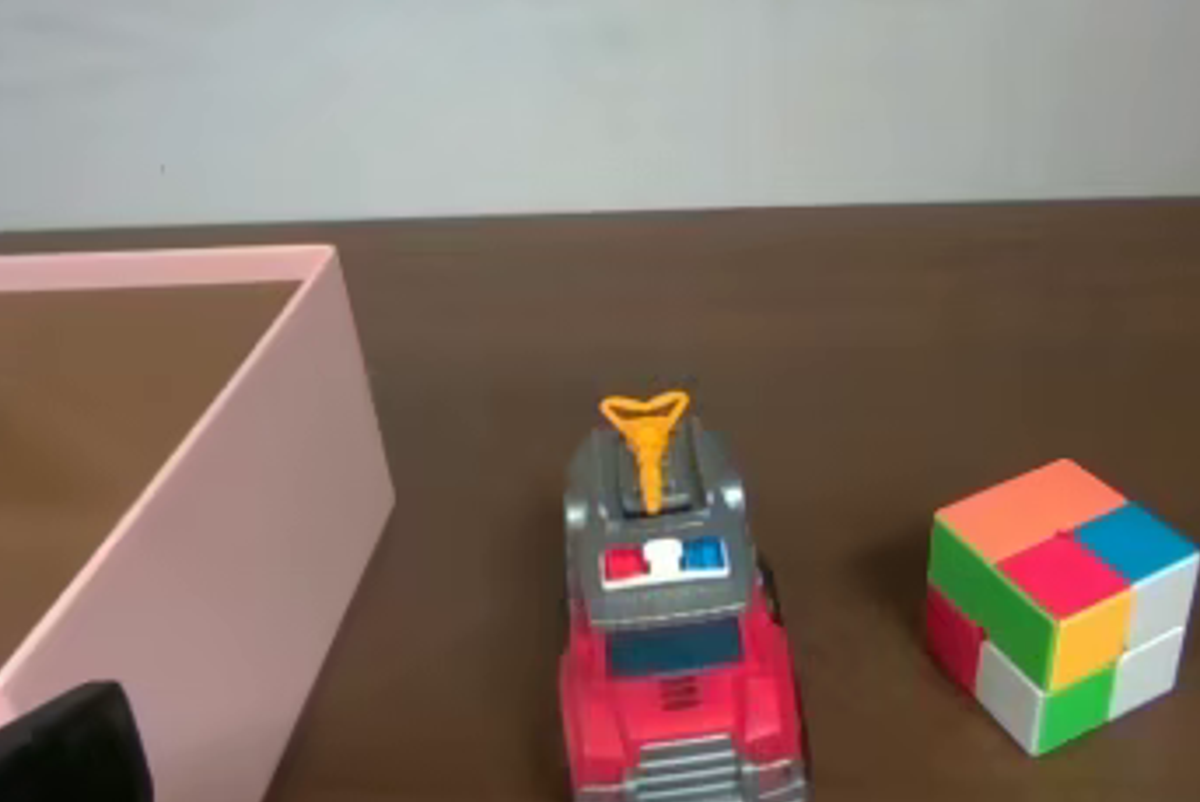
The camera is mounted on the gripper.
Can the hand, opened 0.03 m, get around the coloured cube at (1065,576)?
no

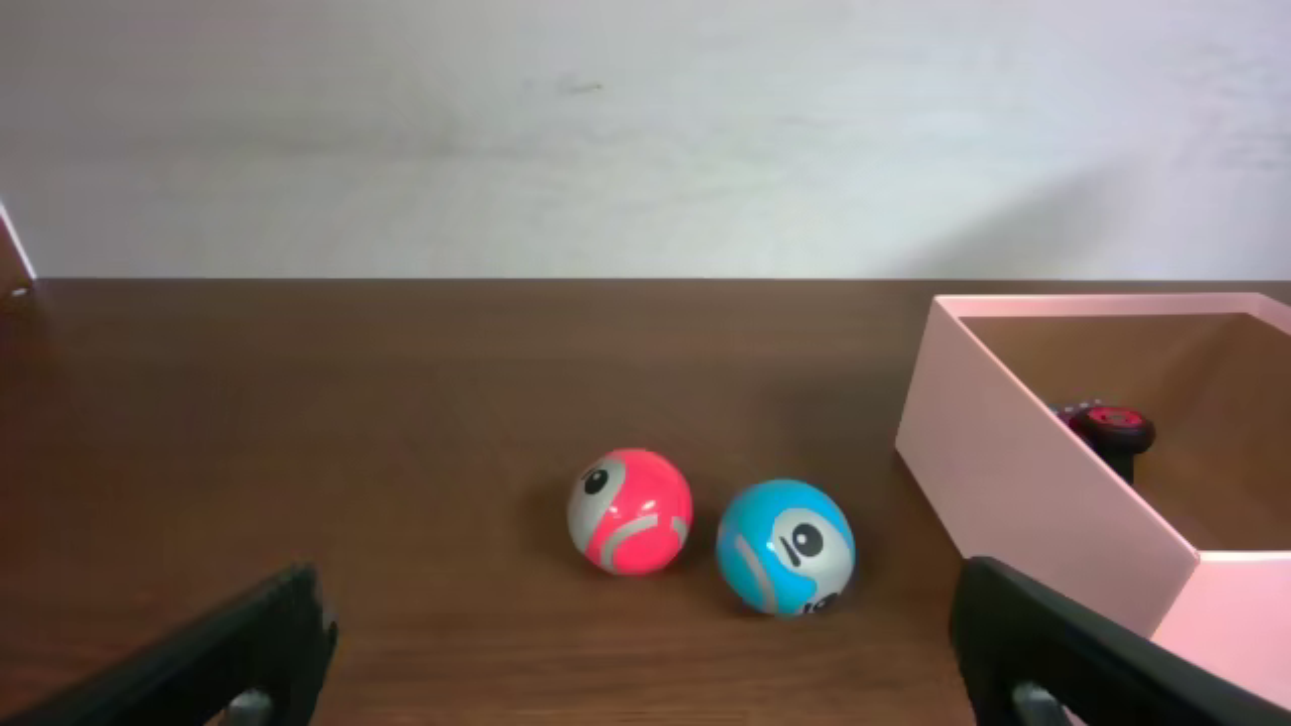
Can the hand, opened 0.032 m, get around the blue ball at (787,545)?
no

